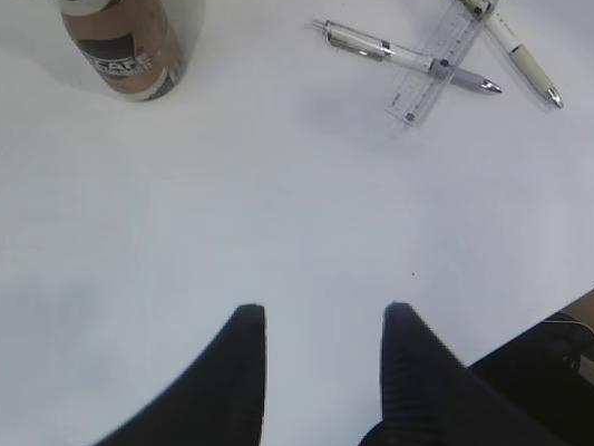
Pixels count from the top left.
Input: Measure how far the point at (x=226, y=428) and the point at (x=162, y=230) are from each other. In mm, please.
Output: 316 mm
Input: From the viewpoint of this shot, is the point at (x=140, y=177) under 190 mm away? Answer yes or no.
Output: no
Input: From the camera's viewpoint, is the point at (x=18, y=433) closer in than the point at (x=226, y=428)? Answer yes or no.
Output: no
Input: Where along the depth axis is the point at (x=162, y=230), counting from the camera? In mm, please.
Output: 384 mm
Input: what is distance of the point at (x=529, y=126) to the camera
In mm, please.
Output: 397 mm
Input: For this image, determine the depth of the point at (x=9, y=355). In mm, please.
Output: 370 mm
